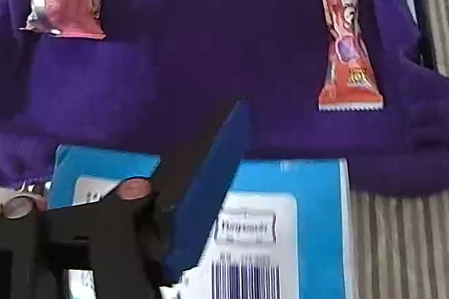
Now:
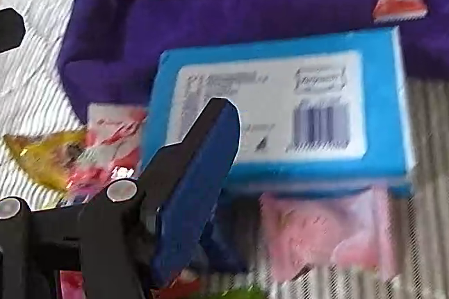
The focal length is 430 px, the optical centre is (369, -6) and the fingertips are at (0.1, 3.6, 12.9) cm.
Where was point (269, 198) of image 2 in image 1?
out of view
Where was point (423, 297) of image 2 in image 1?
out of view
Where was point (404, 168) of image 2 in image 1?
out of view
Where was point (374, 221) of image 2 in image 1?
out of view
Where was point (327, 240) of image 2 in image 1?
out of view
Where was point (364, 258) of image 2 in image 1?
out of view
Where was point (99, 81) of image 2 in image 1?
out of view
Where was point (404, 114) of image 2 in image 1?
[348, 264]
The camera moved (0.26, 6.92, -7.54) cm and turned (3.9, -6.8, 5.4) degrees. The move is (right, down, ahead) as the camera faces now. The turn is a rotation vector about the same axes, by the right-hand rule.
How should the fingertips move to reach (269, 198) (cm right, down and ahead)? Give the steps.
Same point in image 1: out of view, so can't triangulate
Estimated depth ≈ 21.8 cm
Right of the camera ≈ -5.6 cm
Down from the camera ≈ 11.5 cm
Offset = (right, down, depth) - fingertips = (-5.6, 11.5, 21.8) - (0.1, 3.6, 12.9) = (-5.7, 7.9, 8.9) cm
Between the fingers? no
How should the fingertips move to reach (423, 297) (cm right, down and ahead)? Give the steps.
Same point in image 1: out of view, so can't triangulate
Estimated depth ≈ 19.4 cm
Right of the camera ≈ 3.0 cm
Down from the camera ≈ 16.9 cm
Offset = (right, down, depth) - fingertips = (3.0, 16.9, 19.4) - (0.1, 3.6, 12.9) = (2.9, 13.3, 6.5) cm
Between the fingers? no
